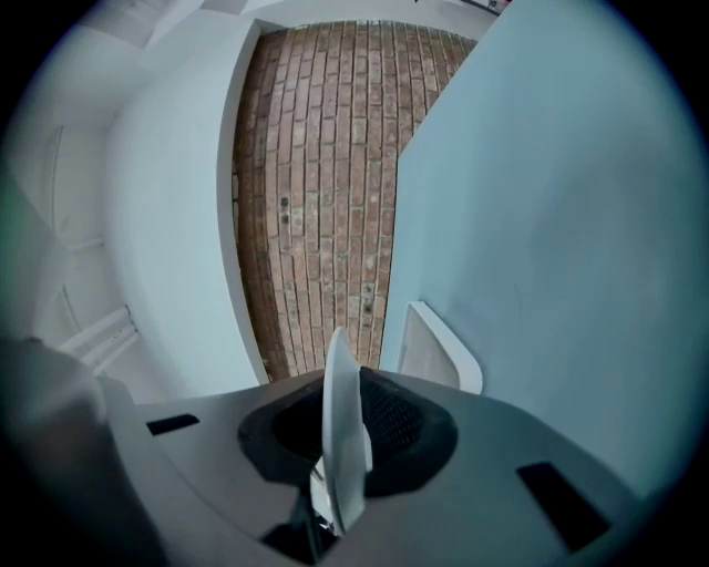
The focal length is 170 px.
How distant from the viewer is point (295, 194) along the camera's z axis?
0.600m

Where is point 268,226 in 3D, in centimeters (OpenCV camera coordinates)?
(-36.7, -25.6, 64.6)

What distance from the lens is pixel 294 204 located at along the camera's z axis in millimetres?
614

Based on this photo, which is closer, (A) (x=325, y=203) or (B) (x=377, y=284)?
(A) (x=325, y=203)

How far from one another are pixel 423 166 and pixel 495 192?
0.255 meters

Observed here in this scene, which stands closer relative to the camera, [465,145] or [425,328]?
[465,145]

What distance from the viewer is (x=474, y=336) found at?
0.555 feet

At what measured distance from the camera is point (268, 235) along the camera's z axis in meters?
0.659

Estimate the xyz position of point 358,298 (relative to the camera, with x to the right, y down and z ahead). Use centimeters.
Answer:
(1.6, 5.5, 74.0)

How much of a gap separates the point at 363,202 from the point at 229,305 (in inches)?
27.97

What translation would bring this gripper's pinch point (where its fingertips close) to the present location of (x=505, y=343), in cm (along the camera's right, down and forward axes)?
(14.9, 0.1, 1.4)

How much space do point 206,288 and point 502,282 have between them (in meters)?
0.940

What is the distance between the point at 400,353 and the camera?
0.389m

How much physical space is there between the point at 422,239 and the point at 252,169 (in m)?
0.738

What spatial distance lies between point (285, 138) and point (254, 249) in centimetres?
49.3

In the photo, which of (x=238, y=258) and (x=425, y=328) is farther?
(x=238, y=258)

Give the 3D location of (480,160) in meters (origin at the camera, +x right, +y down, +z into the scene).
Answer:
(0.151, -0.152, 0.144)

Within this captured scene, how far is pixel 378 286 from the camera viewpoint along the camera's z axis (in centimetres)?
71.7

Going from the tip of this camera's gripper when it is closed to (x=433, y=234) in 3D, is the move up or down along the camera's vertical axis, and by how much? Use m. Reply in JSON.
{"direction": "up", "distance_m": 0.152}

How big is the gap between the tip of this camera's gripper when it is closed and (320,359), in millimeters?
868

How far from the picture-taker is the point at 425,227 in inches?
12.88

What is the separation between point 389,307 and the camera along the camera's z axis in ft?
2.278

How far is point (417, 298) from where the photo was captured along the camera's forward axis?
374 millimetres

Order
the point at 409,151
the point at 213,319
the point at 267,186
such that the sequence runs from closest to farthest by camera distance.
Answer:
the point at 409,151, the point at 267,186, the point at 213,319

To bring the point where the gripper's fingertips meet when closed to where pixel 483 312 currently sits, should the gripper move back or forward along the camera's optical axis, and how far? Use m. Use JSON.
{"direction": "forward", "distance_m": 0.051}

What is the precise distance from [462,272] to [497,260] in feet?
0.213

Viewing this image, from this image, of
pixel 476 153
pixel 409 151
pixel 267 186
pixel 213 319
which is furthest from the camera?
pixel 213 319
